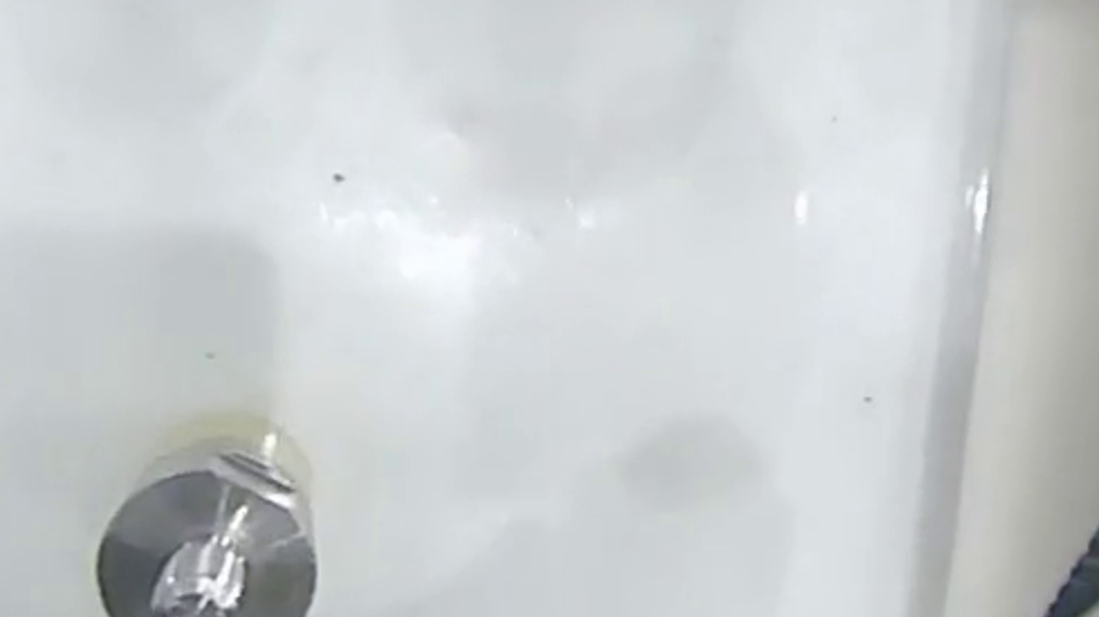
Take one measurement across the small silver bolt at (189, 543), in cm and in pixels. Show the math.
Real size ≈ 2.4 cm
Edge pixels: (119, 508), (311, 604)
Size in pixels = √((311 − 119)² + (604 − 508)²) = 215 px
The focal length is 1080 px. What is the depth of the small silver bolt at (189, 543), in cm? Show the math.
Distance from the camera = focal length × real size ÷ size in pixels = 1080 × 2.4 ÷ 215 = 12.1 cm
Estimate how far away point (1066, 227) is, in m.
0.159
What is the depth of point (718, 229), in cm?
16.9
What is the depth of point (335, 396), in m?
0.167
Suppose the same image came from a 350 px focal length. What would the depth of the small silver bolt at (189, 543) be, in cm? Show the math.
Distance from the camera = focal length × real size ÷ size in pixels = 350 × 2.4 ÷ 215 = 3.9 cm
